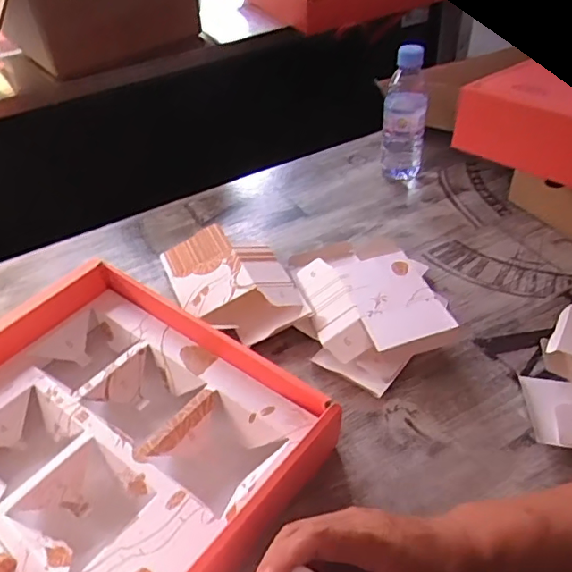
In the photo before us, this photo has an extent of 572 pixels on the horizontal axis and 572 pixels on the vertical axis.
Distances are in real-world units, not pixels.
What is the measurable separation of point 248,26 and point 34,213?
65.0 centimetres

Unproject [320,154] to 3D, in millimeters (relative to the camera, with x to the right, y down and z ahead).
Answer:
(55, -209, 887)

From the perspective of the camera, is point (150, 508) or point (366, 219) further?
point (366, 219)

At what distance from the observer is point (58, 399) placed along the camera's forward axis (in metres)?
0.522

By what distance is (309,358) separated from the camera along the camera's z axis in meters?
0.583

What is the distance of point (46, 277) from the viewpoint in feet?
2.367

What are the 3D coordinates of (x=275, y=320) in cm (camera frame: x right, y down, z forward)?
(-1.1, 3.7, 60.9)

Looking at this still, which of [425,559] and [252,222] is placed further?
[252,222]

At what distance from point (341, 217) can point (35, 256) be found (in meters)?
0.419

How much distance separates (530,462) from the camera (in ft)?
1.607

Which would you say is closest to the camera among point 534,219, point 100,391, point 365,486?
point 365,486

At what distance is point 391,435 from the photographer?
1.697 feet

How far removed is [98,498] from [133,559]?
0.287 feet

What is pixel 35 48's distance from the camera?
992mm

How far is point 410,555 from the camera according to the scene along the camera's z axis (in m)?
0.362

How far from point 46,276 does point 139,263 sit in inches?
4.79

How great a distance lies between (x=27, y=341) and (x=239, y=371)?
23.2 cm

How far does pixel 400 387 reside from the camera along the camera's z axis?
0.556 metres

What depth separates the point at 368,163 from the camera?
0.874 metres

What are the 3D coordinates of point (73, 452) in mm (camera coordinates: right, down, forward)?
(-182, 143, 480)

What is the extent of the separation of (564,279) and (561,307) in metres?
0.047

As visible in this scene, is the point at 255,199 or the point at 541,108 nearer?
the point at 541,108

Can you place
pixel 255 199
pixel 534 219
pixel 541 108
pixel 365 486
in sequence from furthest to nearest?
pixel 255 199, pixel 534 219, pixel 541 108, pixel 365 486
